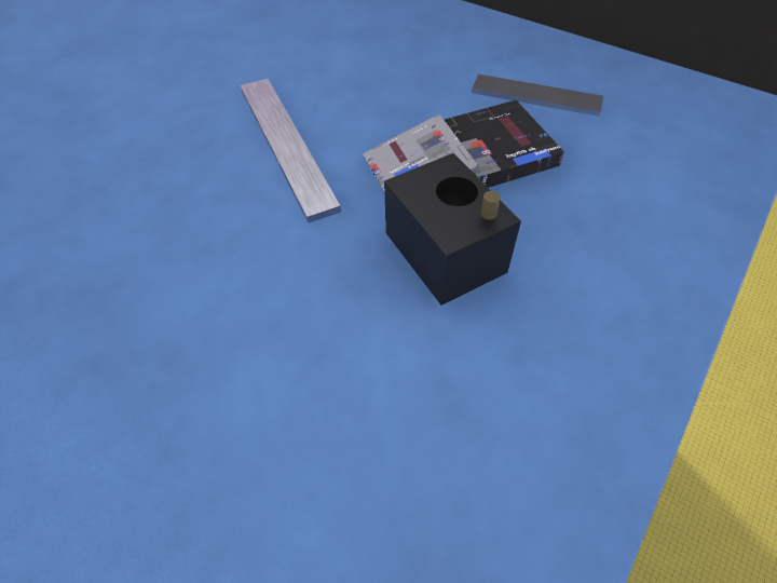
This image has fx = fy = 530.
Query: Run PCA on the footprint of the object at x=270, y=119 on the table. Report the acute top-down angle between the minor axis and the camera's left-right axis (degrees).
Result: 23
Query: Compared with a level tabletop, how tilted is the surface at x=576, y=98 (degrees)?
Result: 0
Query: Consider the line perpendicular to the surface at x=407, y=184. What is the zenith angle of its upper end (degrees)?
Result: 0
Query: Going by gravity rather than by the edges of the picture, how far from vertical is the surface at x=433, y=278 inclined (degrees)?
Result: 0
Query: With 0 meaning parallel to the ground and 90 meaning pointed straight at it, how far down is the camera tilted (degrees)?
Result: 54
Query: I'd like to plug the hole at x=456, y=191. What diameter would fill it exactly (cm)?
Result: 3
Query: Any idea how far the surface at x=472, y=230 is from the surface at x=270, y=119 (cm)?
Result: 26
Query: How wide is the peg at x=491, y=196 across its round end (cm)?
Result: 1
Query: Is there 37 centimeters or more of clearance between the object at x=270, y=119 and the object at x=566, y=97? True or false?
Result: false
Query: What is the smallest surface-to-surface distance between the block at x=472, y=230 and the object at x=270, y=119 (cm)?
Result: 4
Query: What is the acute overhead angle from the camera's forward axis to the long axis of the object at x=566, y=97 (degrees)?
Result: 69
